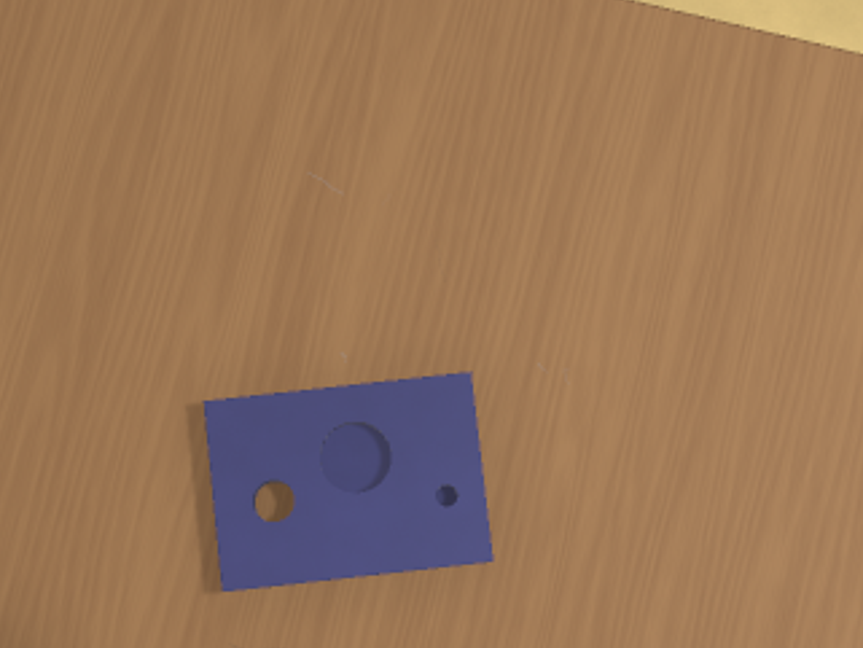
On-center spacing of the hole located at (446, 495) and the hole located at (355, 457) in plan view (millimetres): 45 mm
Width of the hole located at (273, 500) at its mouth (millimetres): 19 mm
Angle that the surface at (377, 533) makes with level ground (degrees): 0°
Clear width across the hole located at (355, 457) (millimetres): 33 mm
